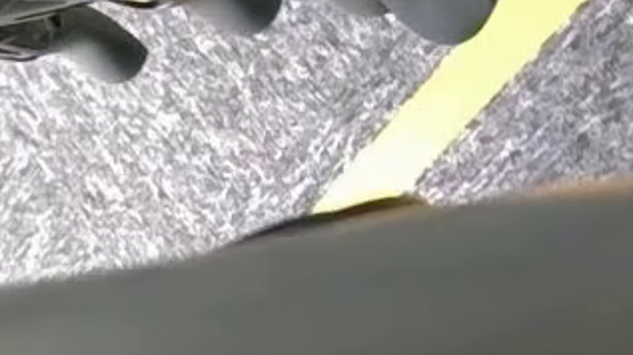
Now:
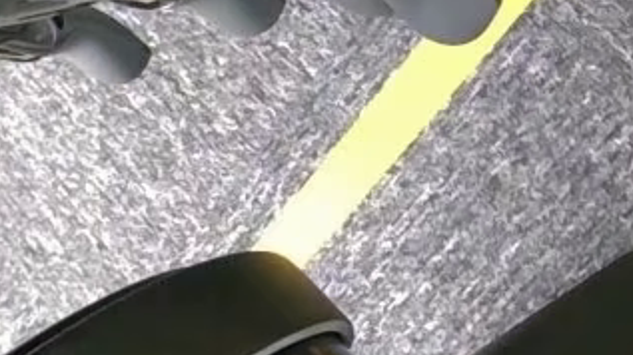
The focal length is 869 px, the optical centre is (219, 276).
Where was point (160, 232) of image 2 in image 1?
[224, 182]
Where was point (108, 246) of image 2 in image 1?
[170, 195]
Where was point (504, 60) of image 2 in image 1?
[601, 10]
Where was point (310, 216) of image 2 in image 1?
[383, 170]
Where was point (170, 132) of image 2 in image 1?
[238, 78]
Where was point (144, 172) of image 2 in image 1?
[209, 119]
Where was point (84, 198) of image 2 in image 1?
[147, 145]
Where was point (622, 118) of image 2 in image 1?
out of view
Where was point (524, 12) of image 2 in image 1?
out of view
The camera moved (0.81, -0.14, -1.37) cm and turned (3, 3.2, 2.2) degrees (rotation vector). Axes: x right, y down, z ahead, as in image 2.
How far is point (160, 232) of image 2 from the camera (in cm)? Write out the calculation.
In image 1: (224, 182)
Lens distortion: small
With the camera's turn undone = (224, 182) rotated by (-3, -3.2, -2.2) degrees = (173, 229)
Shift in x = 173 − 160 = 13 px
Pixels from centre = 173 − 219 = -46 px
Depth = (focal length × move right − pixels from centre × move ahead) ÷ shift = (869 × 0.81 − (-46) × (-1.37)) ÷ 13 = (703.89 − 63.02) ÷ 13 = 640.87 ÷ 13 = 49.3 cm
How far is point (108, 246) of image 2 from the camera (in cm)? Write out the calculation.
In image 1: (170, 195)
Lens distortion: small
With the camera's turn undone = (170, 195) rotated by (-3, -3.2, -2.2) degrees = (119, 243)
Shift in x = 119 − 108 = 11 px
Pixels from centre = 119 − 219 = -100 px
Depth = (focal length × move right − pixels from centre × move ahead) ÷ shift = (869 × 0.81 − (-100) × (-1.37)) ÷ 11 = (703.89 − 137) ÷ 11 = 566.89 ÷ 11 = 51.5 cm
